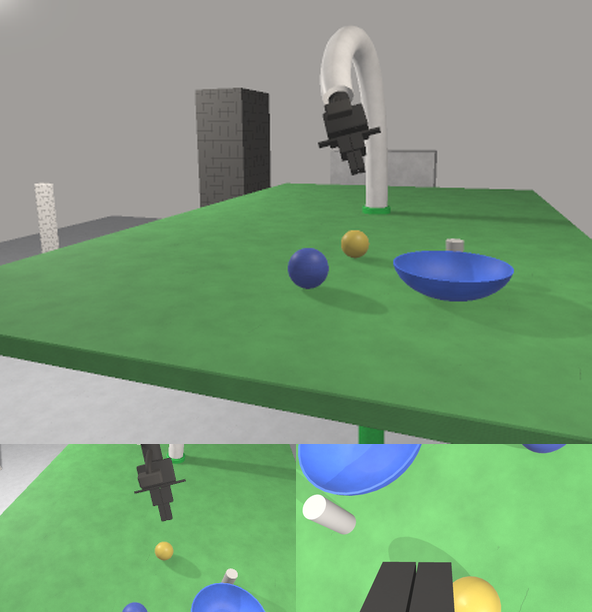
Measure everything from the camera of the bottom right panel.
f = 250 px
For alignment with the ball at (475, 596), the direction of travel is right.
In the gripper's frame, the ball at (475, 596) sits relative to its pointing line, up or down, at 2.9 in down.
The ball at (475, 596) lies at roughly 8.6 in from the camera.
